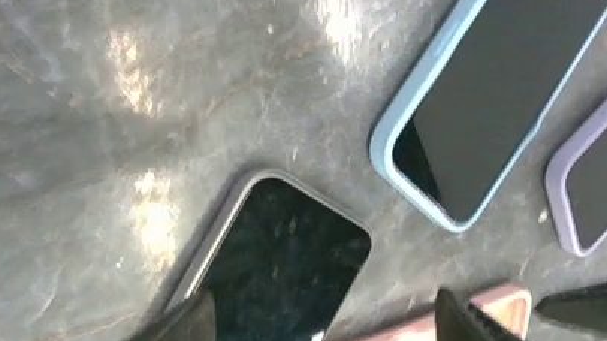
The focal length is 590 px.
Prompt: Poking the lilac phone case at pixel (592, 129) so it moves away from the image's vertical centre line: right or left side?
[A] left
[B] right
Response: A

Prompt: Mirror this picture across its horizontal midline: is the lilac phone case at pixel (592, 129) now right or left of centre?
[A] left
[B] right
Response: B

